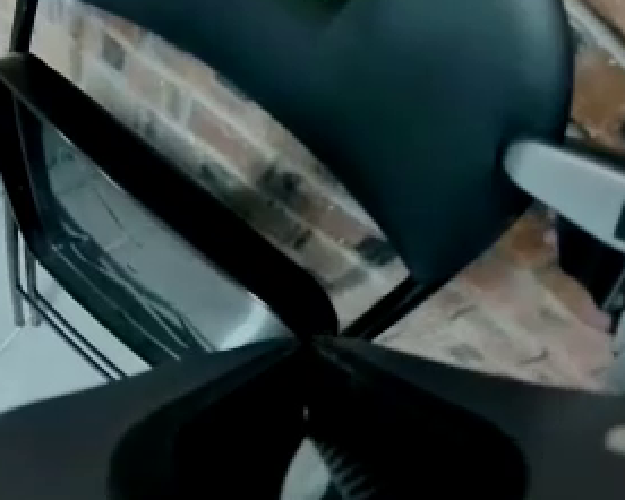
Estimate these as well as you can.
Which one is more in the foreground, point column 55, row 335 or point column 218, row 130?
In the depth comparison of point column 55, row 335 and point column 218, row 130, the closer one is point column 218, row 130.
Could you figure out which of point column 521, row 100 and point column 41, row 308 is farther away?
Of point column 521, row 100 and point column 41, row 308, the camera is farther from point column 41, row 308.
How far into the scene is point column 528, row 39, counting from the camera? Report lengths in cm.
The distance from the camera to point column 528, row 39 is 13.1 centimetres.
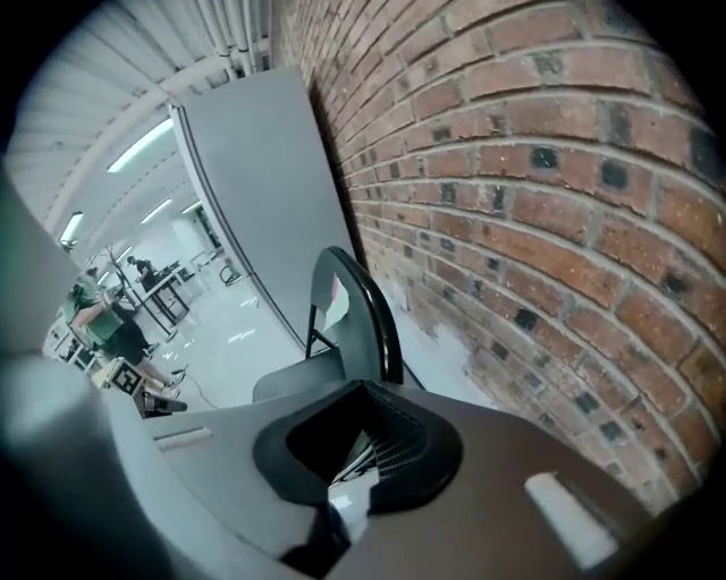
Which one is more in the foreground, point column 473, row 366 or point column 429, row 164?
In the depth comparison of point column 473, row 366 and point column 429, row 164, the closer one is point column 429, row 164.
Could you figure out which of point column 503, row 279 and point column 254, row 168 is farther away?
Of point column 503, row 279 and point column 254, row 168, the camera is farther from point column 254, row 168.
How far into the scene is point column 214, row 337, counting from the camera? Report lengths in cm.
The distance from the camera to point column 214, row 337 is 156.8 centimetres.
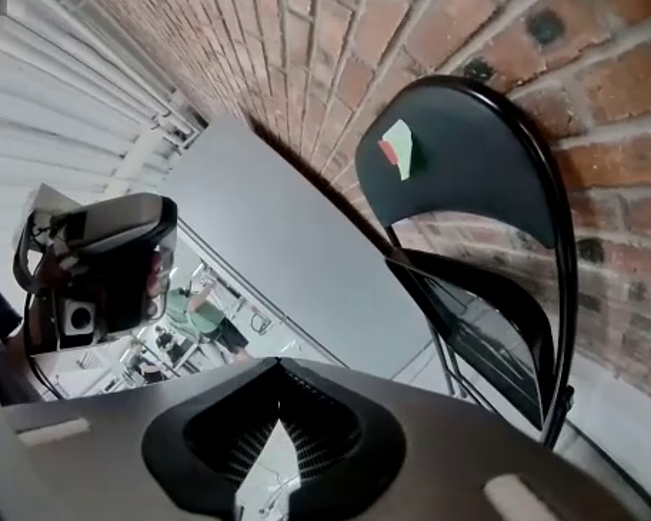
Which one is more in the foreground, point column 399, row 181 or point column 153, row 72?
In the depth comparison of point column 399, row 181 and point column 153, row 72, the closer one is point column 399, row 181.
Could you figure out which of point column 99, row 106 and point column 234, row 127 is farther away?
Of point column 99, row 106 and point column 234, row 127, the camera is farther from point column 99, row 106.
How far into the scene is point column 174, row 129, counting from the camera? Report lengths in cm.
The distance from the camera to point column 174, row 129 is 166.9 centimetres.
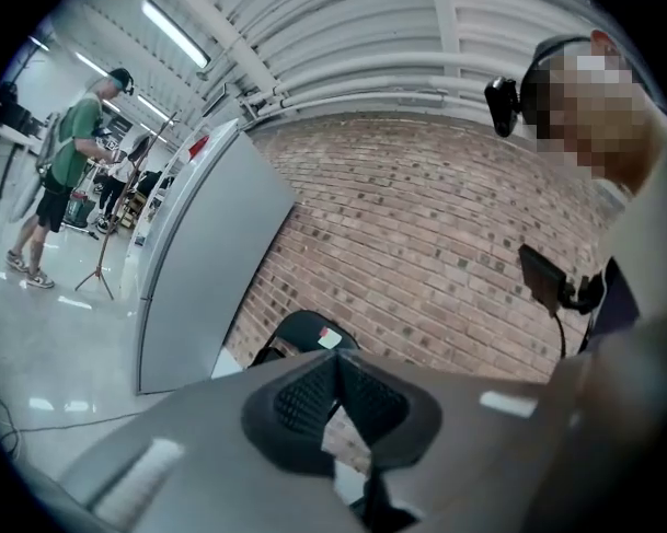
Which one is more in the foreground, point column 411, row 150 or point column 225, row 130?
In the depth comparison of point column 411, row 150 and point column 225, row 130, the closer one is point column 225, row 130.
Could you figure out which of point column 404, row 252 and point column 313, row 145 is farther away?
Of point column 404, row 252 and point column 313, row 145, the camera is farther from point column 313, row 145.
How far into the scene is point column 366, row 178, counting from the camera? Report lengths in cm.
The distance from the camera to point column 366, row 178 is 89.3 centimetres.
